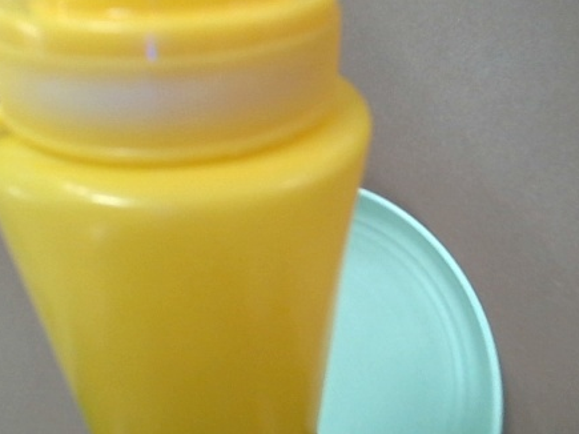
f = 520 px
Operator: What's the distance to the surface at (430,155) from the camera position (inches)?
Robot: 10.2 in.
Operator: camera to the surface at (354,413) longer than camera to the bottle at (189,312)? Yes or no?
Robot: Yes.
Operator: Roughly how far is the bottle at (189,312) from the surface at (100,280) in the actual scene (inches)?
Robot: 0.5 in.
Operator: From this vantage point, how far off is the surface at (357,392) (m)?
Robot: 0.250 m.
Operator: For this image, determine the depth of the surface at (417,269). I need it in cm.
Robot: 24.2 cm.
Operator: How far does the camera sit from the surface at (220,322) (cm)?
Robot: 7.3 cm.
